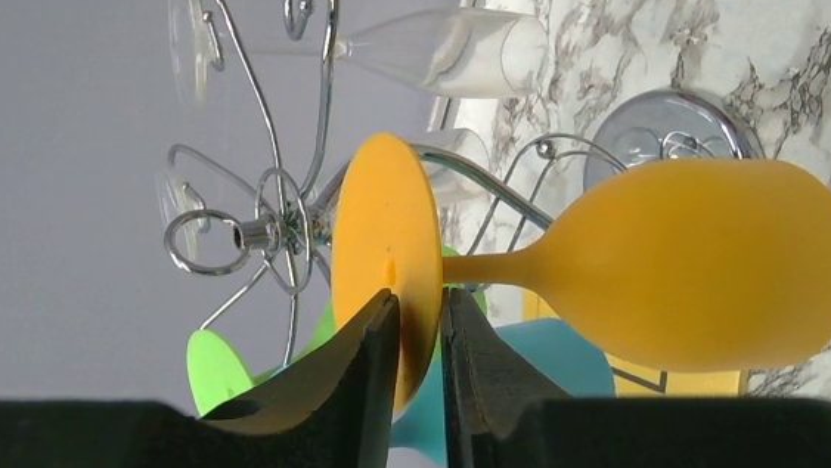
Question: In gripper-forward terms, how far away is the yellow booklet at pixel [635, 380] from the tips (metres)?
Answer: 0.132 metres

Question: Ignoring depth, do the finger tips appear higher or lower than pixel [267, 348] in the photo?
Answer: higher

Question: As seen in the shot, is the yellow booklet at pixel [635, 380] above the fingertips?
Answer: no

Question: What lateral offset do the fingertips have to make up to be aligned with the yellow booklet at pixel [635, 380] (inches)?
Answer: 6.5 inches right

